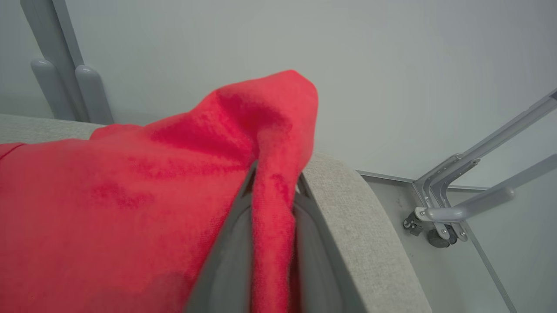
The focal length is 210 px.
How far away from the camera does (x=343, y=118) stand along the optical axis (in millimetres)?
517

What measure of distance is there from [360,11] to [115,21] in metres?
0.379

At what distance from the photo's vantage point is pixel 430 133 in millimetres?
580

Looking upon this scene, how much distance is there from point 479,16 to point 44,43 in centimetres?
73.0

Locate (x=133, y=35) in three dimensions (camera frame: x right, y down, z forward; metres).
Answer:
(-0.225, -0.188, 0.328)

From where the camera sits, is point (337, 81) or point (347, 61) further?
point (337, 81)

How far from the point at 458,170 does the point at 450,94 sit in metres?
0.256

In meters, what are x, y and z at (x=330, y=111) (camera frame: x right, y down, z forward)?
(0.127, -0.100, 0.497)

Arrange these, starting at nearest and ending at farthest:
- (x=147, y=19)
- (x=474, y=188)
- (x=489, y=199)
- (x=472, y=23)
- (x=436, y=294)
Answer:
(x=147, y=19) → (x=472, y=23) → (x=489, y=199) → (x=436, y=294) → (x=474, y=188)

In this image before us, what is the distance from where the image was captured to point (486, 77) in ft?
1.461

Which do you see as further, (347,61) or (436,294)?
(436,294)

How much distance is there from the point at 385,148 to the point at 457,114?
188mm

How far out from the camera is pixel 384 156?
0.650 metres

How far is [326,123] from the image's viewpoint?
527 mm

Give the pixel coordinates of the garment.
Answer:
(130, 195)

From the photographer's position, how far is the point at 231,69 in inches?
15.48

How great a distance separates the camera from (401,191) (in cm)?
69.5

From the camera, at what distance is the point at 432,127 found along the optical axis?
1.840ft
